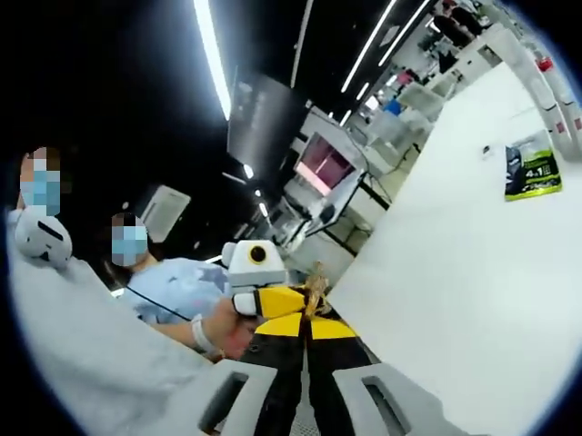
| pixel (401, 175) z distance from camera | 2.7m |
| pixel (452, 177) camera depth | 0.3m |
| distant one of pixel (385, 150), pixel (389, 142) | pixel (385, 150) |
